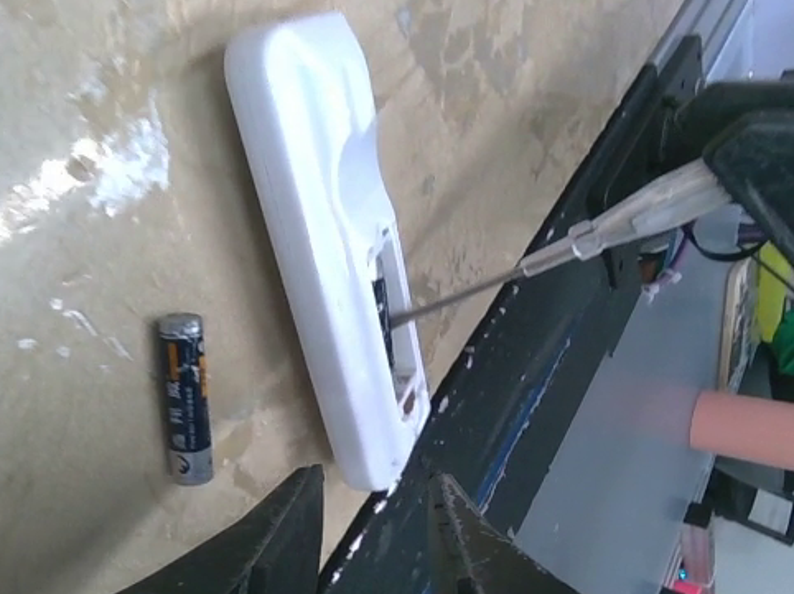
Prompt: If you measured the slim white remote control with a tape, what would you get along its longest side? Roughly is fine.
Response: 13 cm

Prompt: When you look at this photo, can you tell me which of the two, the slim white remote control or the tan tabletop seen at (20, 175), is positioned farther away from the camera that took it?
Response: The slim white remote control

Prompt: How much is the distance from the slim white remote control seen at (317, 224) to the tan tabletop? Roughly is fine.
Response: 6 cm

